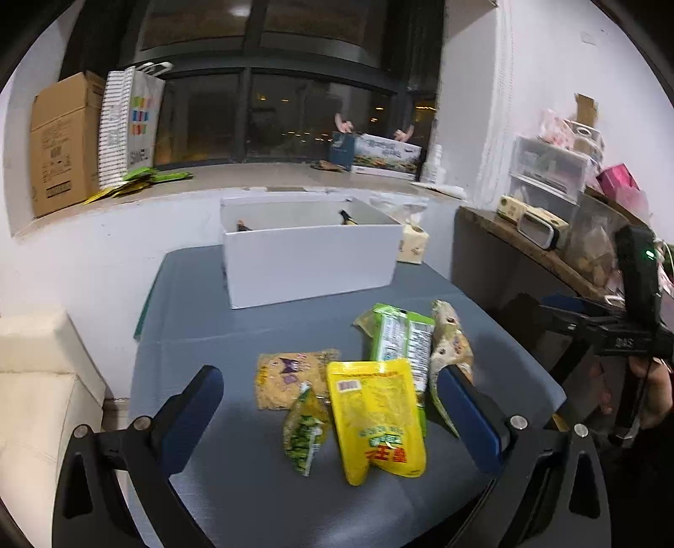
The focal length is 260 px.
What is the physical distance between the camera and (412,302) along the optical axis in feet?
1.421

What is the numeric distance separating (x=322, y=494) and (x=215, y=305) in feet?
0.970

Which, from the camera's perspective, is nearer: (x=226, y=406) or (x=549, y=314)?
(x=549, y=314)

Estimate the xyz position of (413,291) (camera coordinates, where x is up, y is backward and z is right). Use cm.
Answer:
(0.1, -46.7, 14.9)

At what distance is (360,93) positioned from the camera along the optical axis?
92.2cm

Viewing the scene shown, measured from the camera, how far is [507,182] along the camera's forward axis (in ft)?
2.522

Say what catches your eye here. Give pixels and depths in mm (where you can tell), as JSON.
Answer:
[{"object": "grey table", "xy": [202, 329], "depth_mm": 317}, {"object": "cardboard box", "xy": [63, 143]}, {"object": "white box", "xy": [312, 257], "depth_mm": 369}, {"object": "flat yellow purple-print packet", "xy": [287, 371], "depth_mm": 262}, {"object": "wooden shelf", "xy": [537, 252], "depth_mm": 509}, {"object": "yellow pouch", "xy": [375, 417], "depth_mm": 211}]

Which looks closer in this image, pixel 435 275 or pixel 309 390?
pixel 309 390

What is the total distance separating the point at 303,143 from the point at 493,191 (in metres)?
0.797

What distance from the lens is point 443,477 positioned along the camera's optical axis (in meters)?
0.186

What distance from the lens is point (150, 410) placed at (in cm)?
20.1

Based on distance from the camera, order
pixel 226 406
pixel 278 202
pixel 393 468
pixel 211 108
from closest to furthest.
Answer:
1. pixel 393 468
2. pixel 226 406
3. pixel 278 202
4. pixel 211 108

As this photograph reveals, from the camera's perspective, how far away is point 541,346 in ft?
3.289

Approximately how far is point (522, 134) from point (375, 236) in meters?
0.862

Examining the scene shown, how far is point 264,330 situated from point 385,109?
47.13 inches

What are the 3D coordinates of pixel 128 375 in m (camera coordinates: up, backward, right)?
(-0.273, -0.619, -0.667)

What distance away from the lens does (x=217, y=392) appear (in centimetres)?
9.6

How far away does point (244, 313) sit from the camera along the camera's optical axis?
0.358 metres
